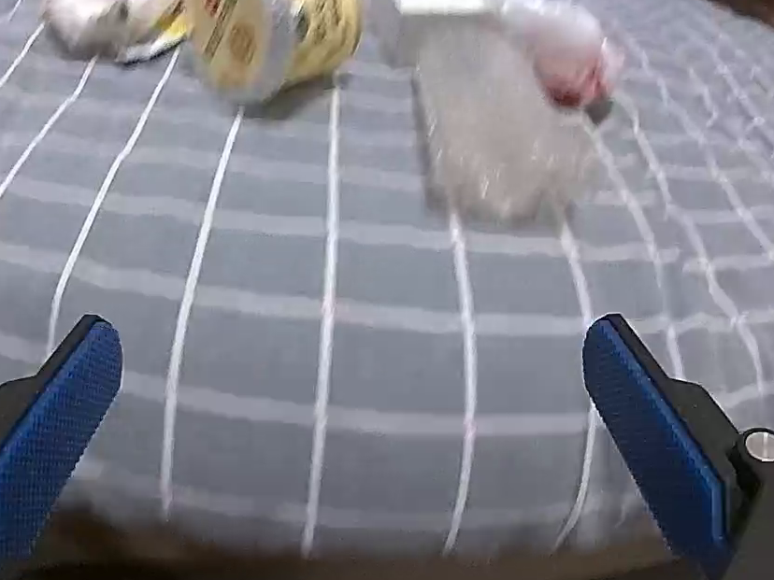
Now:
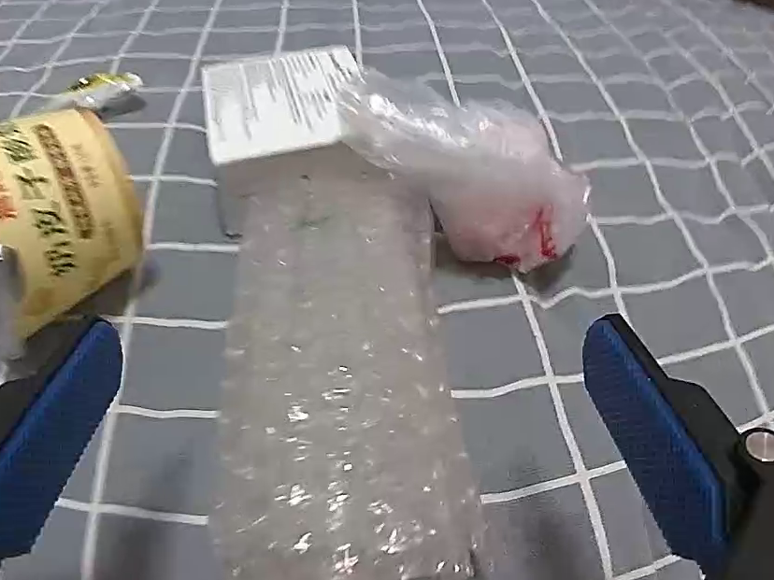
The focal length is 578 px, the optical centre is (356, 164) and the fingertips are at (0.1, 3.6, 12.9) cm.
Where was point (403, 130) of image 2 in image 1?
[518, 6]
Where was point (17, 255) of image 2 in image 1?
[306, 17]
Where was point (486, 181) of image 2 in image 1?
[564, 43]
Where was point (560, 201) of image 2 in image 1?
[607, 63]
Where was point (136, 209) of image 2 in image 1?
[357, 23]
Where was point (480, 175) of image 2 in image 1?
[561, 38]
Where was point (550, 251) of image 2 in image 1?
[601, 94]
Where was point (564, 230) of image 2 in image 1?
[609, 82]
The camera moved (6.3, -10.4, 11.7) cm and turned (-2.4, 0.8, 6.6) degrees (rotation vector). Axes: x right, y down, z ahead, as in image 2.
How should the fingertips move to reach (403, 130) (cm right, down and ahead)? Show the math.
In image 1: (518, 6)
Lens distortion: too large to triangulate
Depth by eye ≈ 19.9 cm
Right of the camera = (x − centre x) × depth / focal length = (403 − 356) × 19.9 / 578 = 1.6 cm
Down from the camera = (y − centre y) × depth / focal length = (130 − 164) × 19.9 / 578 = -1.2 cm
Offset = (right, down, depth) − fingertips = (1.6, -1.2, 19.9) − (0.1, 3.6, 12.9) = (1.5, -4.8, 7.0) cm
Is that point where the fingertips would close? no
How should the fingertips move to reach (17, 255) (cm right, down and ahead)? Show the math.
In image 1: (306, 17)
Lens distortion: too large to triangulate
Depth by eye ≈ 14.7 cm
Right of the camera ≈ -10.0 cm
Down from the camera ≈ 2.7 cm
Offset = (right, down, depth) − fingertips = (-10.0, 2.7, 14.7) − (0.1, 3.6, 12.9) = (-10.1, -0.9, 1.8) cm
Is that point where the fingertips would close? no
